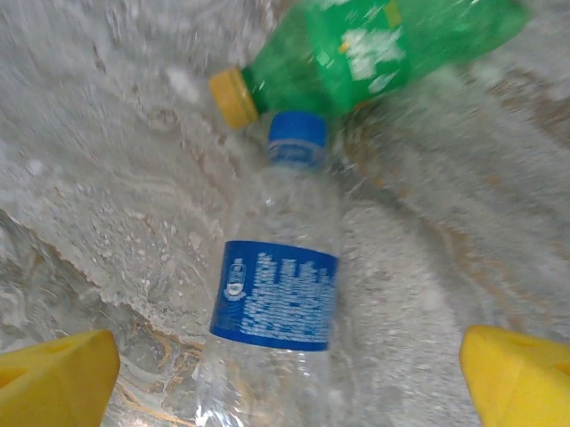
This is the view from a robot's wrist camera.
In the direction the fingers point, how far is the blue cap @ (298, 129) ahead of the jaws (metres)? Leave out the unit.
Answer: 0.103
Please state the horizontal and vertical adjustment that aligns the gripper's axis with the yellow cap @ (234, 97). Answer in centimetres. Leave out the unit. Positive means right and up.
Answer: -2.6, 5.1
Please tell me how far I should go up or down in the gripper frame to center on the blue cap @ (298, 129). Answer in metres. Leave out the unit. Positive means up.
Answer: 0.036
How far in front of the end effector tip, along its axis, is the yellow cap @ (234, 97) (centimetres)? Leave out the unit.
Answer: 11.2
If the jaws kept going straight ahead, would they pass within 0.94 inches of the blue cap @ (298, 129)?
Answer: nope
